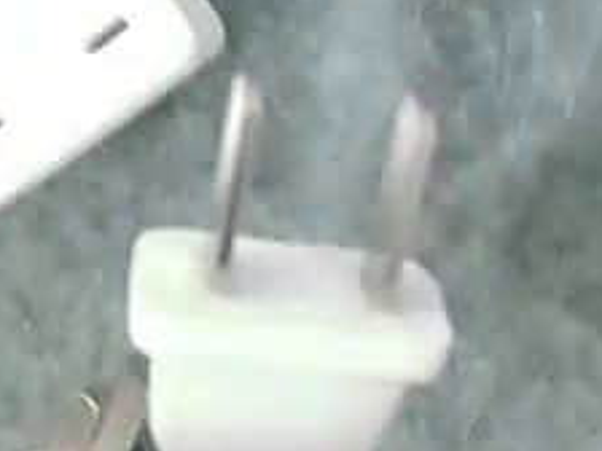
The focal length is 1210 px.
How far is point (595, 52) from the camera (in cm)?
17.6
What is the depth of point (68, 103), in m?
0.15
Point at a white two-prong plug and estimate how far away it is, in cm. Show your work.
Position in the image: (288, 347)
Endpoints: (151, 369), (449, 345)
Size in the image = sqrt((449 - 151)^2 + (369 - 345)^2) = 299 px
Actual size: about 2.1 cm
Distance = focal length * actual size / size in the image = 1210 * 2.1 / 299 = 8.5 cm
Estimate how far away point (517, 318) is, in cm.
18.8
